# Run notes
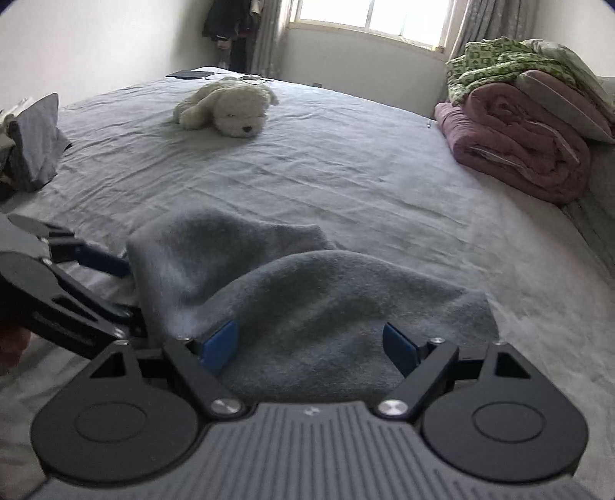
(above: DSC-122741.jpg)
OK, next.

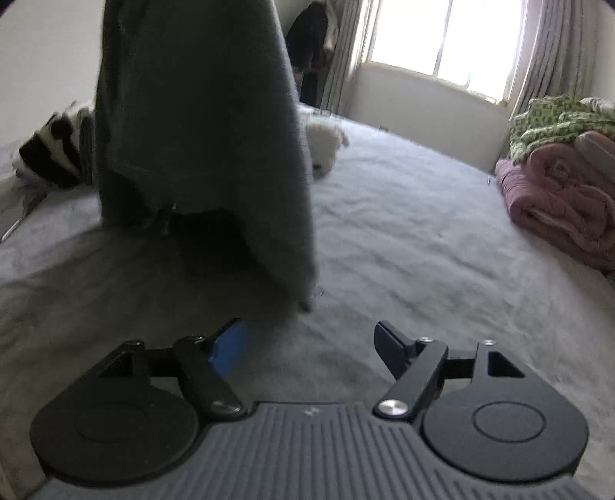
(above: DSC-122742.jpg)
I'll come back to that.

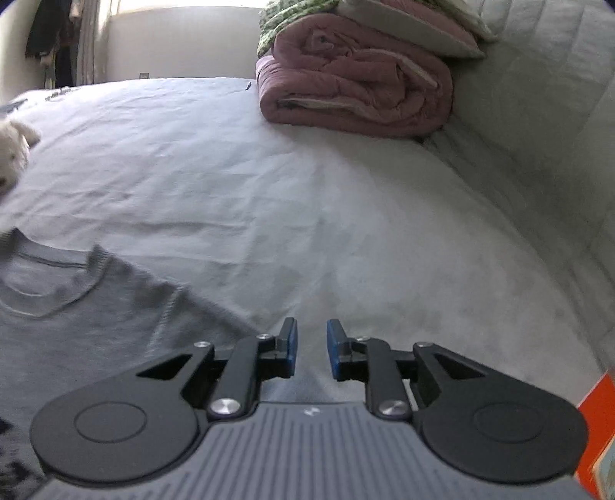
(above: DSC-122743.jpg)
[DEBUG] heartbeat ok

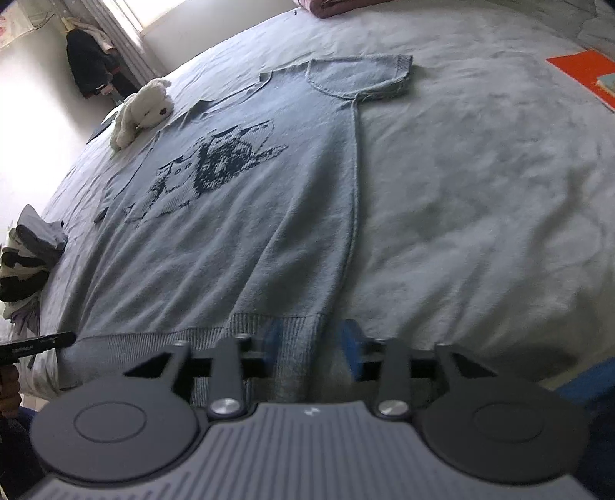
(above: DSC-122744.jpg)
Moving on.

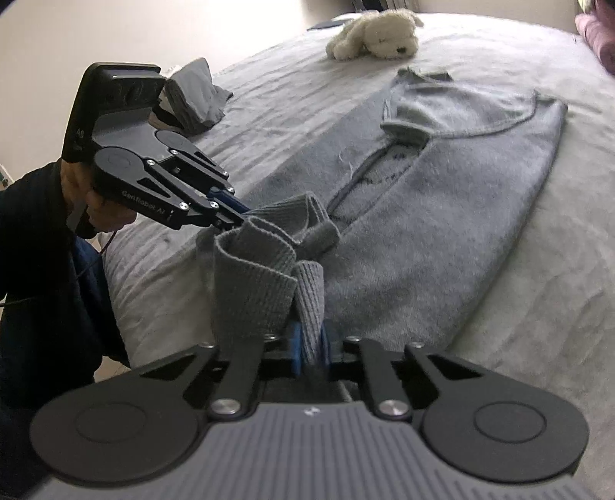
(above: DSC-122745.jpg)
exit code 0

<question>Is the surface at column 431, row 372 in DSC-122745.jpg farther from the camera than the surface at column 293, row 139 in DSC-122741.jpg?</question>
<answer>No</answer>
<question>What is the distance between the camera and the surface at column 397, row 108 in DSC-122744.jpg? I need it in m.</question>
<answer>0.266 meters</answer>
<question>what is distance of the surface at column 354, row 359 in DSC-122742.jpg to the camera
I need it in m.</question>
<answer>0.235 meters</answer>
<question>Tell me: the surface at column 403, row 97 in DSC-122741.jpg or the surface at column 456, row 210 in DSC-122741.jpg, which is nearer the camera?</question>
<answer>The surface at column 456, row 210 in DSC-122741.jpg</answer>
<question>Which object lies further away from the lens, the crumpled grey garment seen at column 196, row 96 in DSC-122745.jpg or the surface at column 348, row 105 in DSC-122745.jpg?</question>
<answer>The crumpled grey garment seen at column 196, row 96 in DSC-122745.jpg</answer>
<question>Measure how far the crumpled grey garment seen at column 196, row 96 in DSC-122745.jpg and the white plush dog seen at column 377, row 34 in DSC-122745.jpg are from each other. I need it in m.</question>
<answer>0.409 meters</answer>
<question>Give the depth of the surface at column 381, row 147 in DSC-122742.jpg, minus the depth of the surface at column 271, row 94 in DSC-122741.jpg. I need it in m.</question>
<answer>0.456 meters</answer>
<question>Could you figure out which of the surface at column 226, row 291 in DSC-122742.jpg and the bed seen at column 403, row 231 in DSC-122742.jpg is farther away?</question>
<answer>The bed seen at column 403, row 231 in DSC-122742.jpg</answer>
